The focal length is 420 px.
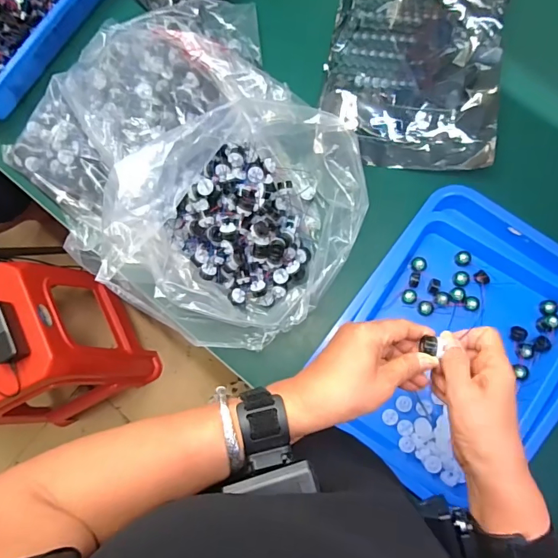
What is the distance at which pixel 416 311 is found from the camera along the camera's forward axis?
1.949ft

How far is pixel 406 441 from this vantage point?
1.845ft

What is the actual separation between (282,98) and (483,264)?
36.4 cm

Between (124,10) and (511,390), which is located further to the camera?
(124,10)

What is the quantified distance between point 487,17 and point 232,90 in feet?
1.303

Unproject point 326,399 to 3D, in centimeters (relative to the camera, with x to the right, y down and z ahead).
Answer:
(3.5, 9.2, 31.5)

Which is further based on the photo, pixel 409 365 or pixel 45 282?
pixel 45 282

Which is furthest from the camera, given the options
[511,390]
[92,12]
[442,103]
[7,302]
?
[7,302]

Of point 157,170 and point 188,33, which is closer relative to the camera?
point 157,170

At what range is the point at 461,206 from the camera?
2.003 feet

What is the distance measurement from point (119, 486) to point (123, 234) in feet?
0.994

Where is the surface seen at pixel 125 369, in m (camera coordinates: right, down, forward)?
(-0.465, 0.279, 1.266)

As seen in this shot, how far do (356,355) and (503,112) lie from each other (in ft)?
1.839

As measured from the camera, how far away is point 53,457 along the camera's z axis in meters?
0.288

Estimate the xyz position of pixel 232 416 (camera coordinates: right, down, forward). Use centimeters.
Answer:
(-3.4, 10.2, 30.6)

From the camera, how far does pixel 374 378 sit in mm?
329

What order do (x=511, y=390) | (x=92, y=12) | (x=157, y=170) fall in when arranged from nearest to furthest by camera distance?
(x=511, y=390)
(x=157, y=170)
(x=92, y=12)

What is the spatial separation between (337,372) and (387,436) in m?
0.301

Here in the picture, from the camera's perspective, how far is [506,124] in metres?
0.683

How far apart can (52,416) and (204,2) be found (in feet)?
3.695

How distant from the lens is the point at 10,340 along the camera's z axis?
2.925 feet

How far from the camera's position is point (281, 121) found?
1.946 feet

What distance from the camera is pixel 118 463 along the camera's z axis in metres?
0.281
